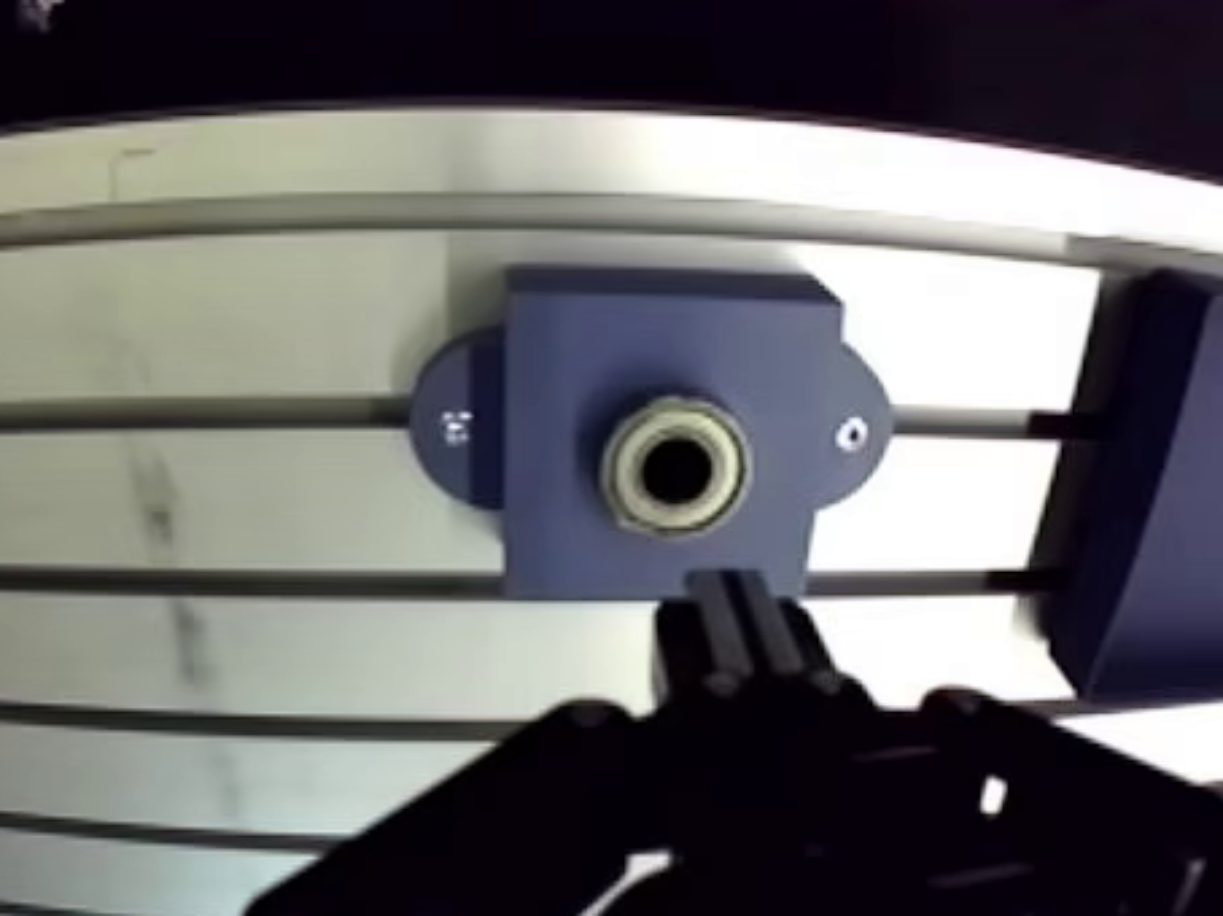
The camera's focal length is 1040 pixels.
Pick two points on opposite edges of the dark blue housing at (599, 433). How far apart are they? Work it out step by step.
Physical size: about 11.9 cm
Endpoints: (410, 433), (893, 433)
Size in pixels = 893 - 410 = 483 px
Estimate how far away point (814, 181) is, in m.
0.229
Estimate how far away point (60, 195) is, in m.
0.221
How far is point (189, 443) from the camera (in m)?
0.253
